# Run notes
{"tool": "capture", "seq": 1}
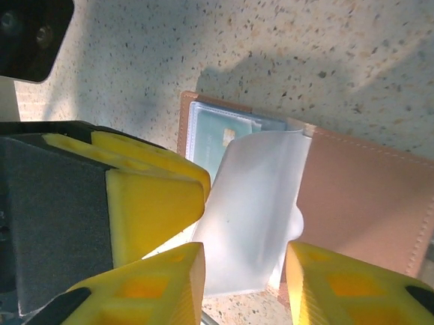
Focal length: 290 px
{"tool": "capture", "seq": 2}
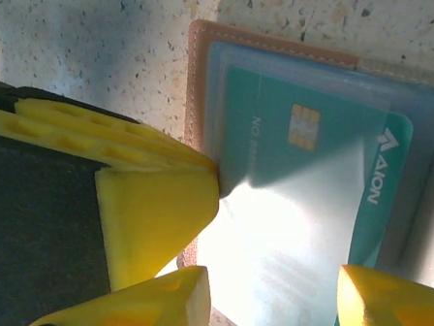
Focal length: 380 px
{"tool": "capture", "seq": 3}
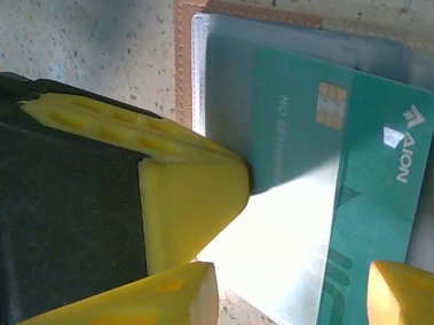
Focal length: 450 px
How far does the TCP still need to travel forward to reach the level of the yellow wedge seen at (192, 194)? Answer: 26 mm
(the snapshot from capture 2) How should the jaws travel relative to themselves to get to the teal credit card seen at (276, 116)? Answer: Right 1 mm, up 34 mm, forward 25 mm
